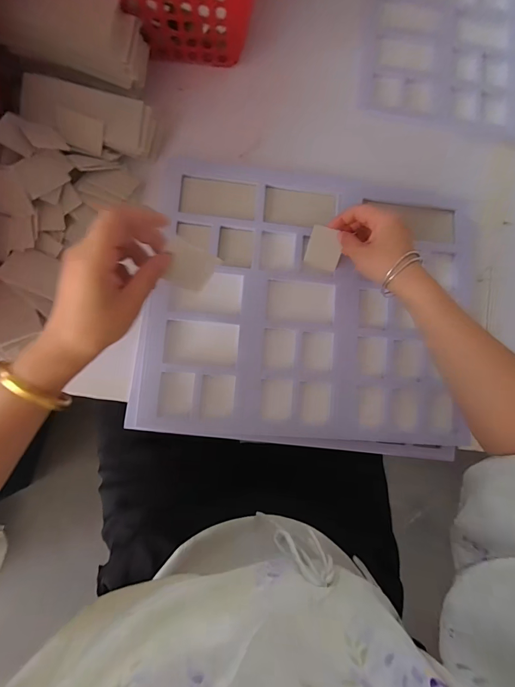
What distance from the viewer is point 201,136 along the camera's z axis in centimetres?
49.0

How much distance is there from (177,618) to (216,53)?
620 millimetres

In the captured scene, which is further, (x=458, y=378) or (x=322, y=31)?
(x=322, y=31)

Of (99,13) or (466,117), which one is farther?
(466,117)

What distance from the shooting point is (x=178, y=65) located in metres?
0.49

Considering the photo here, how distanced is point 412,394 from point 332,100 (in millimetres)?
432

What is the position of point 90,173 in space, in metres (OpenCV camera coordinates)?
(-0.214, -0.218, 0.450)

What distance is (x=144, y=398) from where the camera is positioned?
1.395 feet

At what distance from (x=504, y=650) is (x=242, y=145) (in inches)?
22.47

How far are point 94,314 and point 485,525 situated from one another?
346 millimetres

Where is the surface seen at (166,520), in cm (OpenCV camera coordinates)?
(-11.4, 22.2, 44.0)

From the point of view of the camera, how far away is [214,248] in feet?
1.51

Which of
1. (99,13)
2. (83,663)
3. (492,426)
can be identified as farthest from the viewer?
(99,13)

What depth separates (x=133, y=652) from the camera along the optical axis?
0.22 m

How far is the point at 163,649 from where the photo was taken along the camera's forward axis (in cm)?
22.3

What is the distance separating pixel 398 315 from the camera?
474 mm

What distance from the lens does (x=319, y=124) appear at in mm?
505

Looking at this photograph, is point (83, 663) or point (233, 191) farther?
point (233, 191)

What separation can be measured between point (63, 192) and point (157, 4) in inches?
9.44

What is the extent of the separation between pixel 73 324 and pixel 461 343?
338 millimetres

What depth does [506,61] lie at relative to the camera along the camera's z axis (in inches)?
21.47

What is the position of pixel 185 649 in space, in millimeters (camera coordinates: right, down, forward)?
(-46, 195, 223)

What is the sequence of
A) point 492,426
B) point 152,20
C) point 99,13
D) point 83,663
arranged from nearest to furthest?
point 83,663
point 492,426
point 99,13
point 152,20
